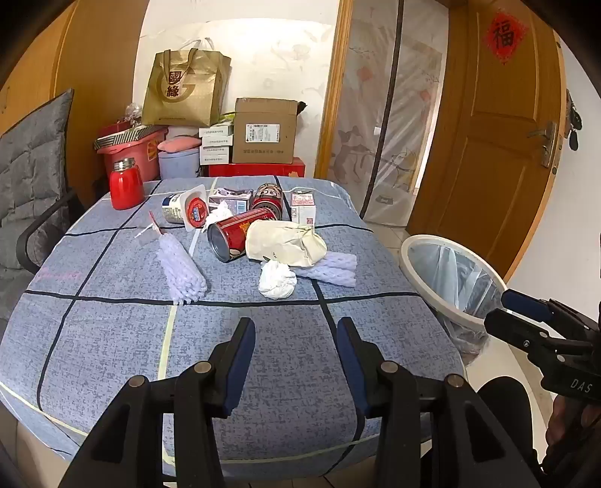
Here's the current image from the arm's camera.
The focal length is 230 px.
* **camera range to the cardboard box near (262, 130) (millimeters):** 767
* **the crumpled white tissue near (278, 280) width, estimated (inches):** 1.5
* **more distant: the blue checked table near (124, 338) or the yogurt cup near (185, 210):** yogurt cup
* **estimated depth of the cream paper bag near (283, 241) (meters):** 0.237
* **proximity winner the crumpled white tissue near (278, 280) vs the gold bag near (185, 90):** crumpled white tissue
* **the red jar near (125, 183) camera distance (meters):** 0.358
